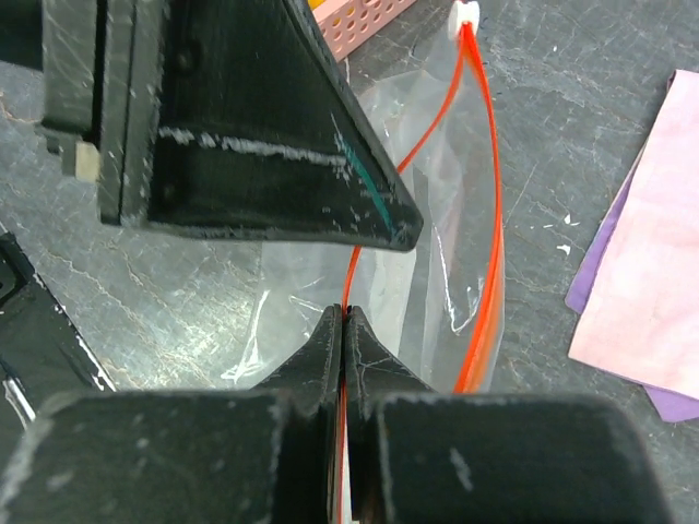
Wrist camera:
Depth reading at the surface at (x=546, y=292)?
A: 66cm
B: 34cm
B

Quick one: depth of the surface at (x=333, y=39)?
A: 86cm
B: 22cm
C: 54cm
D: 34cm
D

How far apart are the surface at (x=533, y=335) and the surface at (x=546, y=292) in real space, point to point?
A: 2cm
B: 8cm
C: 4cm
D: 6cm
C

